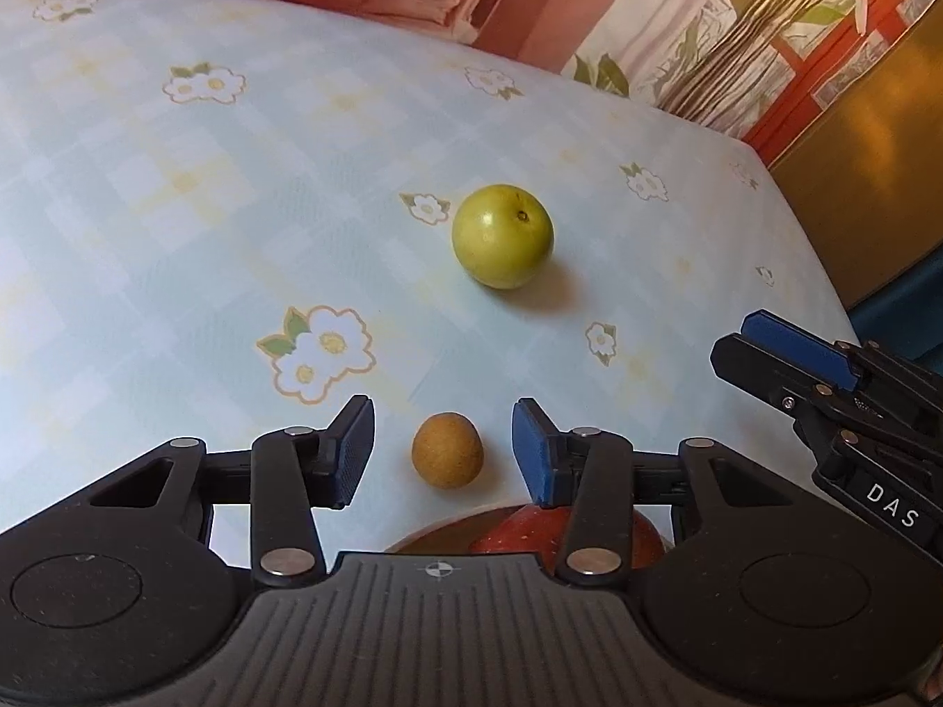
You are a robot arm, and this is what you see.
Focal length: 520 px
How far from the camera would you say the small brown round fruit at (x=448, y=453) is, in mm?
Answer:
I'd estimate 176 mm.
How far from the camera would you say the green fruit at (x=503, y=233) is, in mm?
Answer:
I'd estimate 223 mm.
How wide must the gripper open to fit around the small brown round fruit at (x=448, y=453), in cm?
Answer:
I'd say 2.6 cm.
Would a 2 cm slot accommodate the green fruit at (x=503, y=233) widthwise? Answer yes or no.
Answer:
no
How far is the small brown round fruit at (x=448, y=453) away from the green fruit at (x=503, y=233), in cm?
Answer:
That's roughly 9.7 cm.
